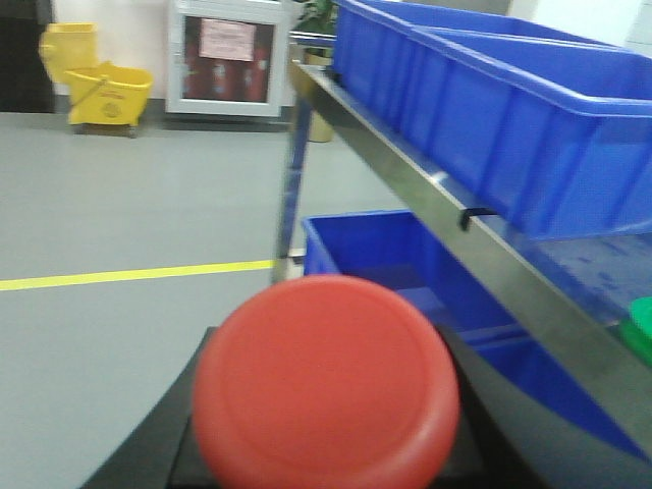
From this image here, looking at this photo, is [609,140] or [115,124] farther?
[115,124]

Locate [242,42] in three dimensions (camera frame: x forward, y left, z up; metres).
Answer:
(2.988, 0.490, 1.102)

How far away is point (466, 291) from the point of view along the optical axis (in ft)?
3.92

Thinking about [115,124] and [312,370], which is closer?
[312,370]

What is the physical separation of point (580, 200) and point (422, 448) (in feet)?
1.86

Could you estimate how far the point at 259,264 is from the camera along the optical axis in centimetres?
200.2

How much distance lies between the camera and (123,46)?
2989 mm

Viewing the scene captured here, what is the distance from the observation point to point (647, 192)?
1.963ft

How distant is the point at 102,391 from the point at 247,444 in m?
1.47

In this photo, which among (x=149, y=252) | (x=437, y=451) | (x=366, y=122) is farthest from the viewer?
(x=149, y=252)

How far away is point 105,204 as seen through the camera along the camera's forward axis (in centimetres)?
222.8

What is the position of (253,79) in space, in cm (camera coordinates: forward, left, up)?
(315.8, 45.5, 93.0)

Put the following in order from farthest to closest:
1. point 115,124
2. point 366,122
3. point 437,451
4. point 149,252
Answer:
point 115,124
point 149,252
point 366,122
point 437,451

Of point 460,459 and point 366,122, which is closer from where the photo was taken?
point 460,459

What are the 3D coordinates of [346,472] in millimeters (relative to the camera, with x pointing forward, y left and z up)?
(72, -3, -35)

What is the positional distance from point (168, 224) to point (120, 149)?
865 millimetres

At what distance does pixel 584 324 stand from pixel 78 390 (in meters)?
1.32

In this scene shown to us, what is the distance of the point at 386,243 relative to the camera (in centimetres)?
133.9

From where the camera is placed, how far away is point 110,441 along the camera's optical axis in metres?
1.23

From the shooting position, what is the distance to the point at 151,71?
311.4 centimetres

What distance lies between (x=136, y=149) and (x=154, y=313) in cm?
143.2

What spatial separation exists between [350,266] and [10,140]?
2.24 meters

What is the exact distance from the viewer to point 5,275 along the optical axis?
170.9 centimetres
